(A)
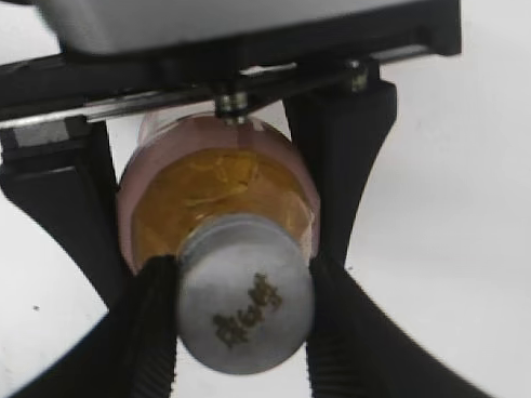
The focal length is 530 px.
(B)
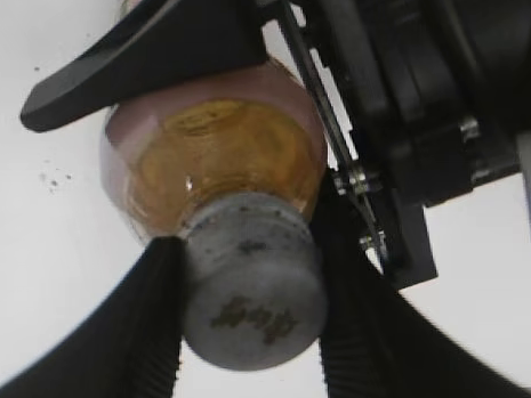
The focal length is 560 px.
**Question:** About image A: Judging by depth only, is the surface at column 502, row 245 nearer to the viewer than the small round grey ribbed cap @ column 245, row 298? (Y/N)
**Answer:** N

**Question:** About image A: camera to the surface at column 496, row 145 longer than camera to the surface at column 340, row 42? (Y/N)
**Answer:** Y

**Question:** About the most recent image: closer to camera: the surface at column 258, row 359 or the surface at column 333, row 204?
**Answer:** the surface at column 258, row 359

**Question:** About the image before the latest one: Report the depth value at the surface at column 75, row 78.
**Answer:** ~12.3 cm

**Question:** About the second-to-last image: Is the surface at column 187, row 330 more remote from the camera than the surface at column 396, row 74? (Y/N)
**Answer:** N

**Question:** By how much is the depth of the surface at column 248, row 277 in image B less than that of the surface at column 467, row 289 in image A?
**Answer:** 27.3 cm

